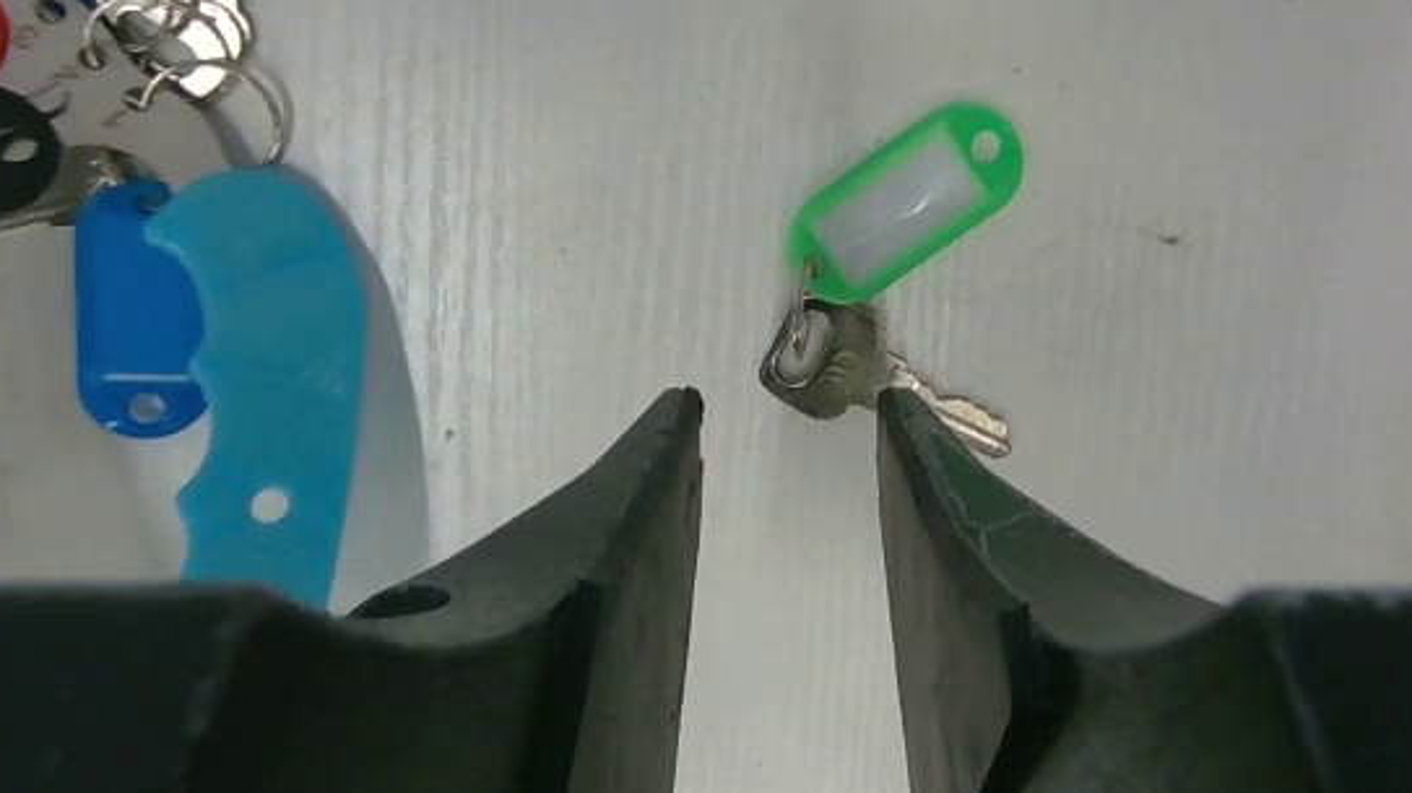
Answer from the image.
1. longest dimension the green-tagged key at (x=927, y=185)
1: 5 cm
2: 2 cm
1: 5 cm
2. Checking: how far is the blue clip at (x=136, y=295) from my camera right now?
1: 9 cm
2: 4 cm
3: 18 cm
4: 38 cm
3: 18 cm
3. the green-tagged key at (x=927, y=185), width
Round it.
2 cm
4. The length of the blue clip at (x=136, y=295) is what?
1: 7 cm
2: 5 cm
2: 5 cm
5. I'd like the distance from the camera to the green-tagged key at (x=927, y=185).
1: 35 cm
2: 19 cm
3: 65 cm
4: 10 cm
2: 19 cm
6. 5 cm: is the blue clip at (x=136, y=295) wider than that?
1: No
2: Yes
1: No
